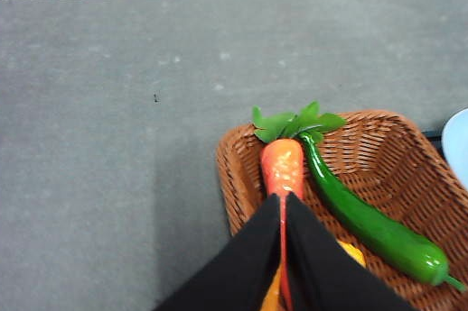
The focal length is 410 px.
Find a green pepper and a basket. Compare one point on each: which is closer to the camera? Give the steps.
Green pepper: at (404, 249), depth: about 32.2 cm
Basket: at (379, 154), depth: about 42.1 cm
Comparison: 32.2 < 42.1
Closer: green pepper
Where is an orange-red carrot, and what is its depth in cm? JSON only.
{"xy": [281, 156], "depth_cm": 34.9}
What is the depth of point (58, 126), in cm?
44.9
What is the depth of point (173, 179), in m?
0.409
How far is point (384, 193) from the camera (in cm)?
40.5
